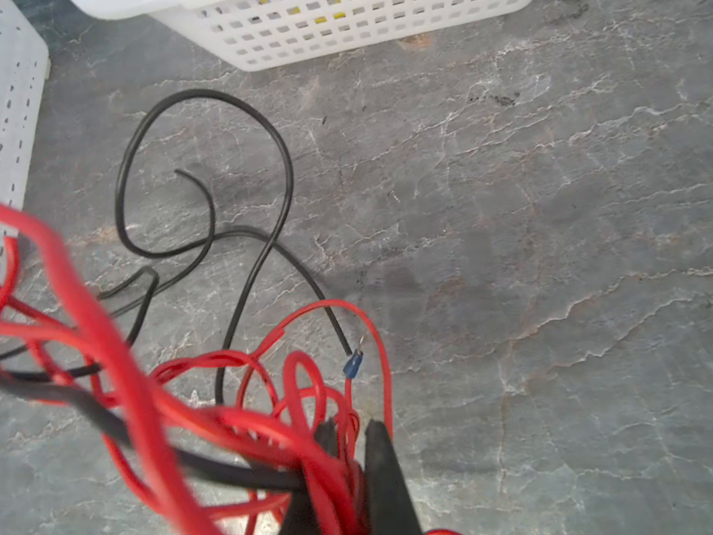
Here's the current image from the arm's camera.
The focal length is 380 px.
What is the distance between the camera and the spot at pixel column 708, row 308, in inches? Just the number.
7.3
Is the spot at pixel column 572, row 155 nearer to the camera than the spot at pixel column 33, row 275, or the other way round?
spot at pixel column 572, row 155
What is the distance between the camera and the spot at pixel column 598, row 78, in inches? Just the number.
8.1
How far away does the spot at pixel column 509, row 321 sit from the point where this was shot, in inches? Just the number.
7.9
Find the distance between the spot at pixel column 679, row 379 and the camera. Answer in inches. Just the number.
7.3
